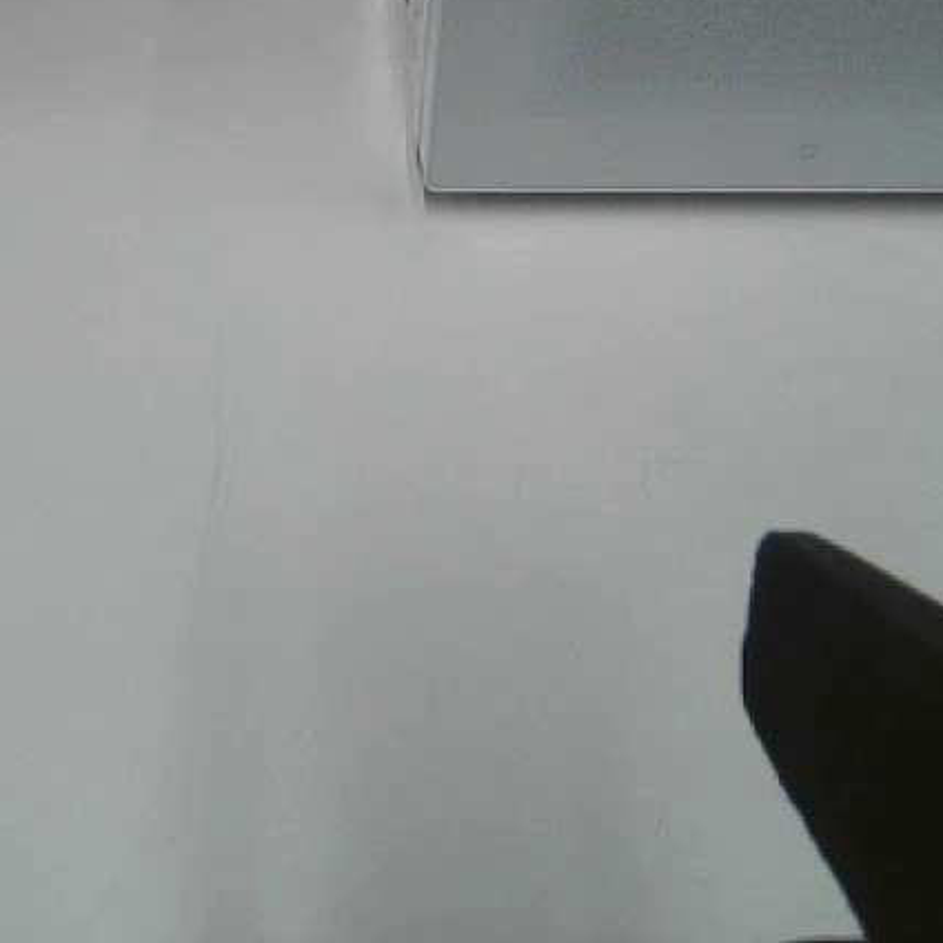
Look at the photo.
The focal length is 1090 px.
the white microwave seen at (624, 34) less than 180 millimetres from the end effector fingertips No.
